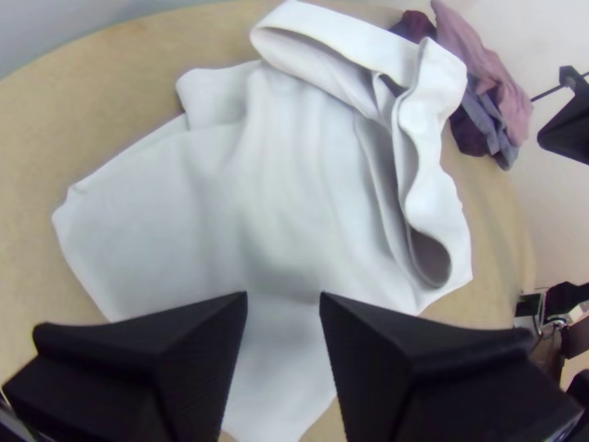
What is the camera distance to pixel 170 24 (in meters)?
0.195

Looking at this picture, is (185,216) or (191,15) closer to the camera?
(185,216)

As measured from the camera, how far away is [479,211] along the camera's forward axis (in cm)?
38.4

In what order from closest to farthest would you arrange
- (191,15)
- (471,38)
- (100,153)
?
(100,153) < (191,15) < (471,38)

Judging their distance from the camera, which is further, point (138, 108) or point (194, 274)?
point (138, 108)

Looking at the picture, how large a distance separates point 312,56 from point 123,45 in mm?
163

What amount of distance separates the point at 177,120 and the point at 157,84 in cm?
4.2

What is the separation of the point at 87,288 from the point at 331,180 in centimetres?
15.3

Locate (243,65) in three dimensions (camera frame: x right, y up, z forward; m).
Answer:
(-0.040, 0.125, 0.200)

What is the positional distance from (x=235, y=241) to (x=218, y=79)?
0.412ft

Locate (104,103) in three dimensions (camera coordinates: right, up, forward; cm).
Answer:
(-13.4, 8.5, 15.5)

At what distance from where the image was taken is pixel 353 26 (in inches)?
5.32

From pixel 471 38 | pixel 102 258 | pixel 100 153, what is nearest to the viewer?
pixel 102 258

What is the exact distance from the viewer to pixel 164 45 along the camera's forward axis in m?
0.188

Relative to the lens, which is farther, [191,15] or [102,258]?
[191,15]

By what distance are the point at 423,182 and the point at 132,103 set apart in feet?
0.646

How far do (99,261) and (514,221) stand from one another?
27.80 inches

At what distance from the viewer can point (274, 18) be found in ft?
0.414

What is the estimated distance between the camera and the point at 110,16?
17.3 cm

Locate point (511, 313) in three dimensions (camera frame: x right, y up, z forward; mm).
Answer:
(420, -174, 401)

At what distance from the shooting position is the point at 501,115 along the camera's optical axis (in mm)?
379

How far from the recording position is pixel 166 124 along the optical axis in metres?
0.170

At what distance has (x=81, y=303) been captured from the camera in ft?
0.411
